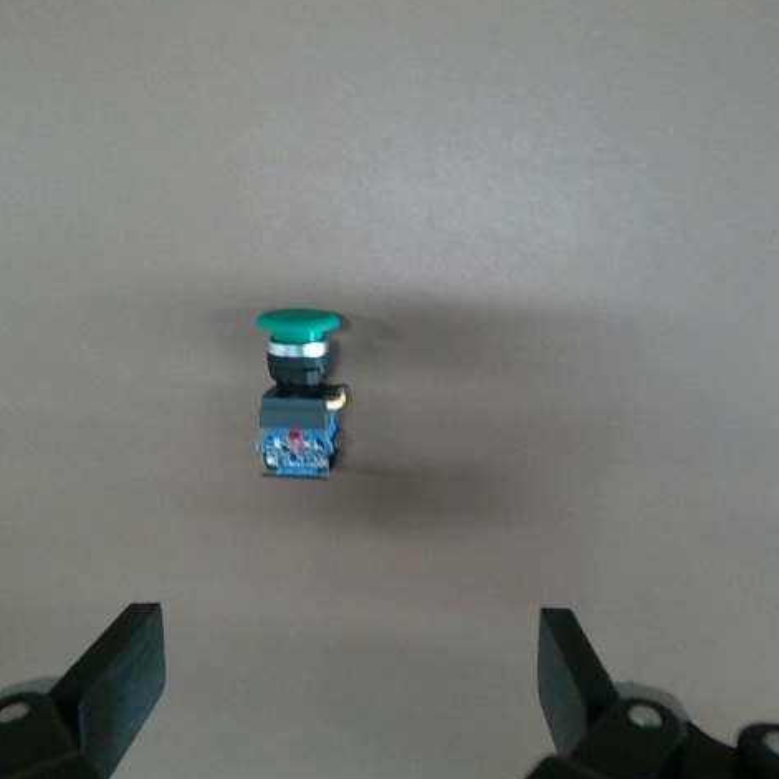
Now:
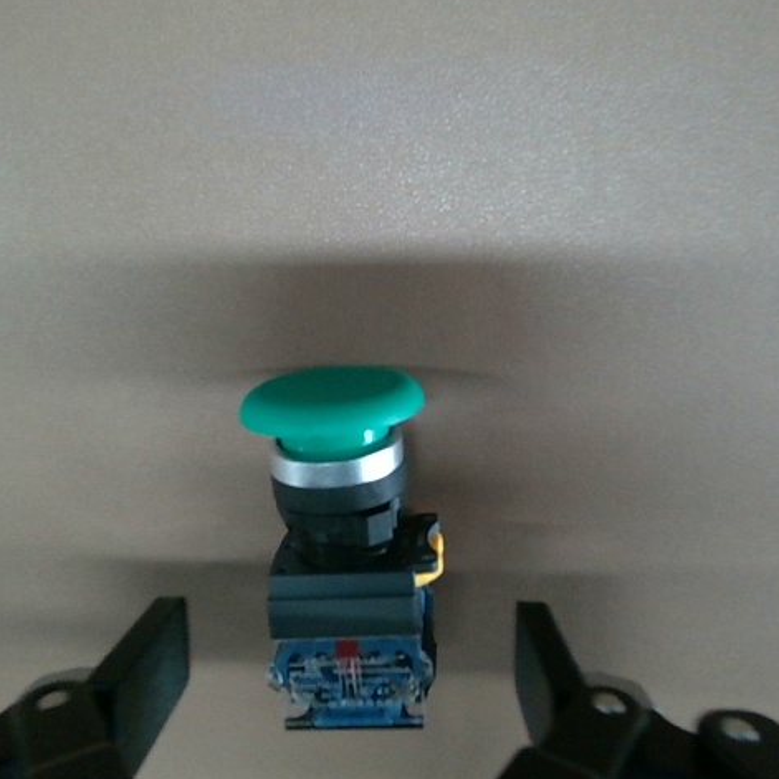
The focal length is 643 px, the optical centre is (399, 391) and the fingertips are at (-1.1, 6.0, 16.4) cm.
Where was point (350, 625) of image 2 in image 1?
[297, 423]
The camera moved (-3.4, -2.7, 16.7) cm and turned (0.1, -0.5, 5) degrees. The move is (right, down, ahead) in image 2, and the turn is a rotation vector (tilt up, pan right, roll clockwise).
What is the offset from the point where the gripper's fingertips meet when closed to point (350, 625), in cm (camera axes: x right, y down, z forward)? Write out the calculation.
Match in image 1: (297, 423)
Lens distortion: small
Without the rotation = (297, 423) rotated by (-0.1, 0.5, -5) degrees = (306, 433)
Parallax in y = 433 - 625 = -192 px
Pixels from centre = 433 - 391 = 42 px
Depth = (focal length × move down - pixels from centre × move ahead) / parallax = (643 × (-2.7) - 42 × 16.7) / (-192) = (-1736.1 - 701.4) / (-192) = -2437.5 / (-192) = 12.7 cm
Right of the camera = (x - centre x) × depth / focal length = (350 - 399) × 12.7 / 643 = -1.0 cm
Down from the camera = (y - centre y) × depth / focal length = (625 - 391) × 12.7 / 643 = 4.6 cm
Offset = (right, down, depth) - fingertips = (-1.0, 4.6, 12.7) - (-1.1, 6.0, 16.4) = (0.1, -1.4, -3.7) cm
Between the fingers? maybe
